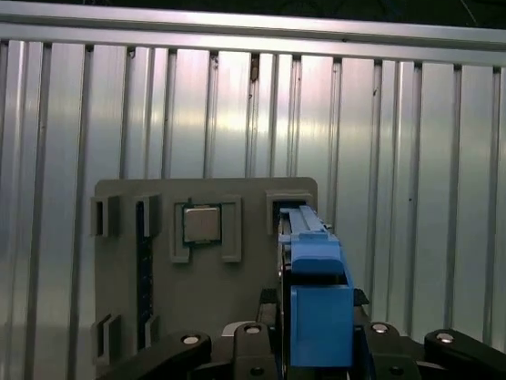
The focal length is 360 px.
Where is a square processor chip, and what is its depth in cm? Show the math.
Pixel: (201, 223)
Endpoints: (183, 224), (220, 224)
Size in the image = 220 - 183 = 37 px
Actual size ≈ 3.3 cm
Depth = focal length × actual size / size in the image = 360 × 3.3 / 37 = 32.1 cm
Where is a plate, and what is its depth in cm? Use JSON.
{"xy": [242, 307], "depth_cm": 33.5}
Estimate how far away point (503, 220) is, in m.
0.354
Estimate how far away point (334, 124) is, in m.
0.353
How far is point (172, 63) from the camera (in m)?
0.351
